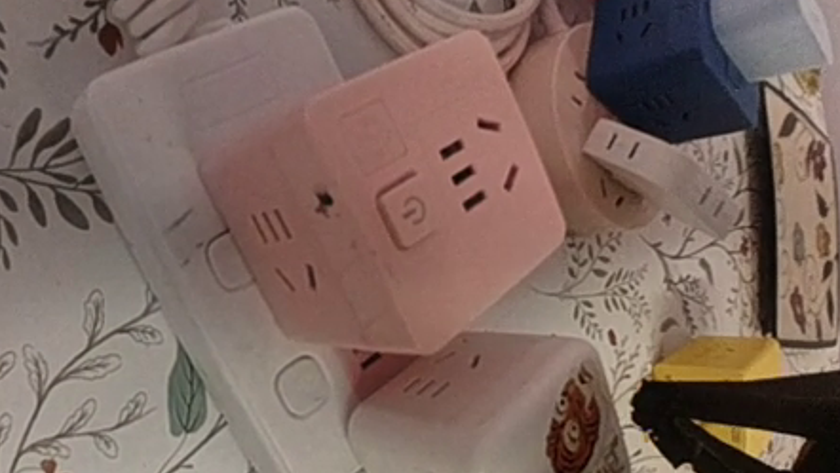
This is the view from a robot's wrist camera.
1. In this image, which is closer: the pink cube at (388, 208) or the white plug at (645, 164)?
pink cube
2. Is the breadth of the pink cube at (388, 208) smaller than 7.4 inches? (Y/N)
Y
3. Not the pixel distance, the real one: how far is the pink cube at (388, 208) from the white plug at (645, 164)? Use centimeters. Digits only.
14
